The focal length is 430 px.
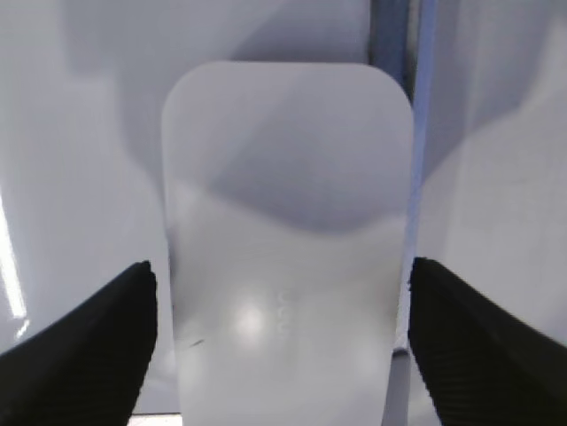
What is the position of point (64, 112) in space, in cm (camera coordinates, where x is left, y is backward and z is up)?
(6.8, -13.5, 2.6)

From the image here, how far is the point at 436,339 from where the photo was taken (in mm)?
102

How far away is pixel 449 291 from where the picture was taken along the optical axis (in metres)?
0.097

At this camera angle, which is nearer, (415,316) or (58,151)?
(415,316)

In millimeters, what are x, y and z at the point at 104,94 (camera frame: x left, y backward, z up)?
(55, -134, 31)

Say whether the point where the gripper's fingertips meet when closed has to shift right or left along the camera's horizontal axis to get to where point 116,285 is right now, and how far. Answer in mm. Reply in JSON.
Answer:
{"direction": "left", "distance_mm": 38}

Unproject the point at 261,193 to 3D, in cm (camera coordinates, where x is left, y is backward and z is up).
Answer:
(0.6, -10.6, 0.1)

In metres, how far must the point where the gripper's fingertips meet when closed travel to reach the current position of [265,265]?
0.014

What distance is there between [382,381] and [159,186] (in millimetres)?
91

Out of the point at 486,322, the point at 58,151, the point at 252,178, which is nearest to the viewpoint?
the point at 486,322

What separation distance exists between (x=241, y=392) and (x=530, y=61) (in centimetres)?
13.3

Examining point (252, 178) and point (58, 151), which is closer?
point (252, 178)

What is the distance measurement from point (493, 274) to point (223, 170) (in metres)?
0.115

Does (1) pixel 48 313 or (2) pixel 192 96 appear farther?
(1) pixel 48 313

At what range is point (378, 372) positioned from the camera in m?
0.125

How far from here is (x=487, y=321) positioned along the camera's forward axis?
0.280ft

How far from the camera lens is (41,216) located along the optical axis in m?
0.146

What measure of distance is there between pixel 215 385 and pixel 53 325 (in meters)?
0.054

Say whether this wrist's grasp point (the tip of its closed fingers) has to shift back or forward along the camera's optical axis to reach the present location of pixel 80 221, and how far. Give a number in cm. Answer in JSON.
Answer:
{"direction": "forward", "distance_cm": 2.6}

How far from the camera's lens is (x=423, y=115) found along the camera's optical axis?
13.9cm

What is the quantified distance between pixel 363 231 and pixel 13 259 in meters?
0.121

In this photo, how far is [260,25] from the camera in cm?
12.7

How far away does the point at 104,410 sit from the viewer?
0.090 meters

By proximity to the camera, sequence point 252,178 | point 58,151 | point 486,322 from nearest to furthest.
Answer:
point 486,322 < point 252,178 < point 58,151

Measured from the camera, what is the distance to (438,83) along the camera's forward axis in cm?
13.7

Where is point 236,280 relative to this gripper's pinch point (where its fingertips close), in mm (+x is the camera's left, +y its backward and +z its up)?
(11, 9, 4)
